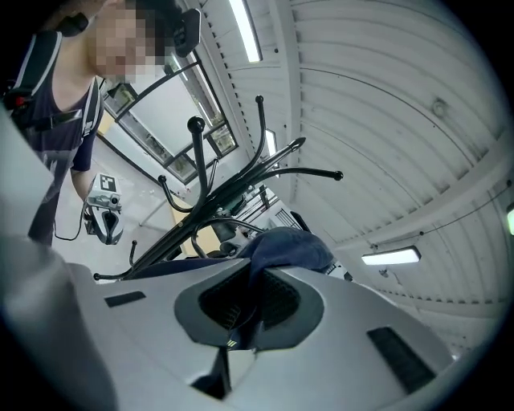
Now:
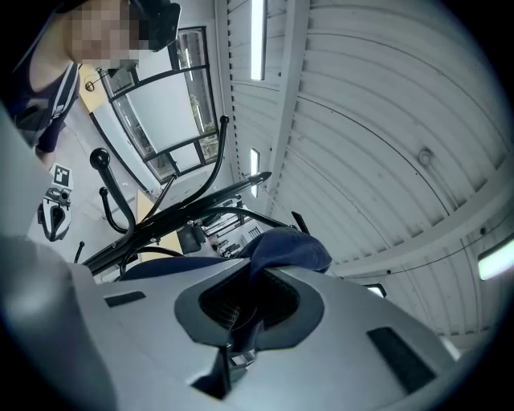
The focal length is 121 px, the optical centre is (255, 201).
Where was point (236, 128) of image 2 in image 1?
[244, 113]
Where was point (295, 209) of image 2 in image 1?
[321, 181]
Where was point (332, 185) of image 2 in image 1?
[353, 150]
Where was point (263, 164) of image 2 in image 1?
[280, 143]
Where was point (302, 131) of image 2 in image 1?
[313, 101]
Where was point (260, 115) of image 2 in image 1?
[266, 95]
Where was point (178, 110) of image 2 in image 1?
[184, 111]
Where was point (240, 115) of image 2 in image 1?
[245, 100]
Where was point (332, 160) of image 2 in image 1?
[350, 124]
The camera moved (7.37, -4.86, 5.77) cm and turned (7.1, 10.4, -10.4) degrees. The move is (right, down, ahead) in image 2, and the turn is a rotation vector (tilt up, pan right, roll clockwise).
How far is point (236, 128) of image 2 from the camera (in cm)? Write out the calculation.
In image 1: (244, 113)
Lens distortion: too large to triangulate
Depth by eye ≈ 274.3 cm
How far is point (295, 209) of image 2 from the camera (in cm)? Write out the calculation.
In image 1: (321, 181)
Lens distortion: too large to triangulate
Depth by eye ≈ 221.2 cm
